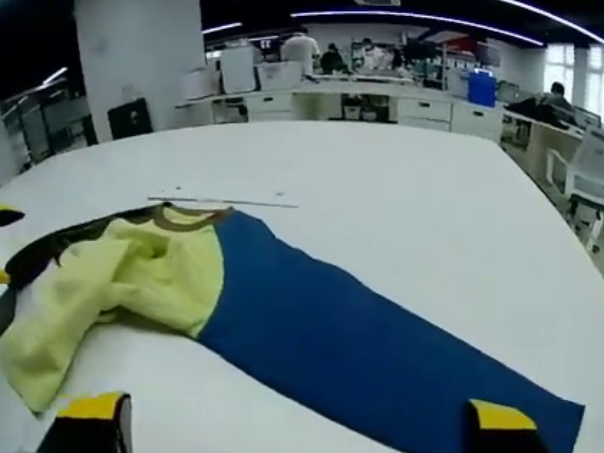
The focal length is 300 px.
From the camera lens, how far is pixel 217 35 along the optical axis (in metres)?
5.118

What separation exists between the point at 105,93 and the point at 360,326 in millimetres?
3272

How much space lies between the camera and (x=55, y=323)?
0.616 feet

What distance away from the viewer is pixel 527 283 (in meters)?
0.261

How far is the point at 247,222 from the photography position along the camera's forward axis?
14.78 inches

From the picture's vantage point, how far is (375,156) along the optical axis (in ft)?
2.019

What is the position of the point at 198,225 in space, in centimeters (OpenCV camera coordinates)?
(-13.5, -0.3, 38.0)

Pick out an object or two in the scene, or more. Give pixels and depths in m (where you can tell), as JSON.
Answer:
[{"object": "thin pale strip", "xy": [225, 201]}, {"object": "matte table", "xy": [390, 197], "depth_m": 0.445}, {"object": "blue sleeve", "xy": [362, 346], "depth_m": 0.215}]

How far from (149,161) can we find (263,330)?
0.689m

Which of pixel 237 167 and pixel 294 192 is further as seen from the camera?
pixel 237 167

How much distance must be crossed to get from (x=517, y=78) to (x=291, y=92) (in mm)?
4782

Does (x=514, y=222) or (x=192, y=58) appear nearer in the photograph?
(x=514, y=222)

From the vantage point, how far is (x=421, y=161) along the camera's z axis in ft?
1.949

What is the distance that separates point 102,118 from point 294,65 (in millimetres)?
2022

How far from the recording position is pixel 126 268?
10.75 inches

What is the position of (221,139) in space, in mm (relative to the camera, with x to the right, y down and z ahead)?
(-235, -263, 855)

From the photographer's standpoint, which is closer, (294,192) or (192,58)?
(294,192)

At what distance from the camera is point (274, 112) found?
7.240 feet
